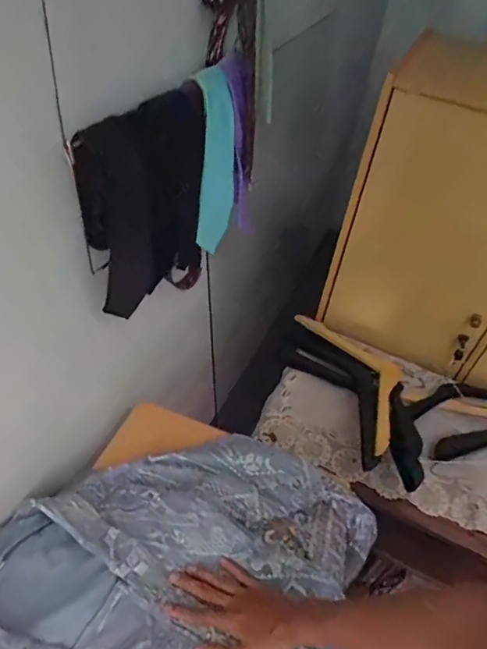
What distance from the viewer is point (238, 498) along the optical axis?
2.348 ft

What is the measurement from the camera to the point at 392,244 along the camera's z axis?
1.265 metres

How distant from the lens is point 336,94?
1.107m

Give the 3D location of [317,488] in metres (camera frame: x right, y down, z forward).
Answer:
(0.113, 0.253, 0.724)

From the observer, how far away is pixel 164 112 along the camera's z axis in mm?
605

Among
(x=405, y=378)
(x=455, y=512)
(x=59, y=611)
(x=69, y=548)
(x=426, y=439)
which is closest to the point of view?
(x=59, y=611)

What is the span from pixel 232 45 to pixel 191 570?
74.0 cm

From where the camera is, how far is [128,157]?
592mm

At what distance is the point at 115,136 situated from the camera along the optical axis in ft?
1.827

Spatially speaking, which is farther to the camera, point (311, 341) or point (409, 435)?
point (311, 341)

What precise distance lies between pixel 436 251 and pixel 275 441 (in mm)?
680

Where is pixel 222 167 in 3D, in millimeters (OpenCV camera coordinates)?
(-34, -246, 736)

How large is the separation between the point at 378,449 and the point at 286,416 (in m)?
0.194

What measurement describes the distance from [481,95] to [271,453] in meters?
0.660

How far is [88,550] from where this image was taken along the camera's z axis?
605 mm

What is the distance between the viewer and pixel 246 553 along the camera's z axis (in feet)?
2.089

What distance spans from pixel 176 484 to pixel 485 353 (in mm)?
769

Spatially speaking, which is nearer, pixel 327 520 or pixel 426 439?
pixel 327 520

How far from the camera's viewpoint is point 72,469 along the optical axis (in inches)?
30.38

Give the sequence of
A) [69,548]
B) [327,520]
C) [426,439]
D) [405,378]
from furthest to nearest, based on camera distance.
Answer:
[405,378] > [426,439] > [327,520] > [69,548]

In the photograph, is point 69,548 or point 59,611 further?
point 69,548

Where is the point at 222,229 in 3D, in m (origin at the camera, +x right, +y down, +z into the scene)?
(-0.037, -0.162, 0.803)

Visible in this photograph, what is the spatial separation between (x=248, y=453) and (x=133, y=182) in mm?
453
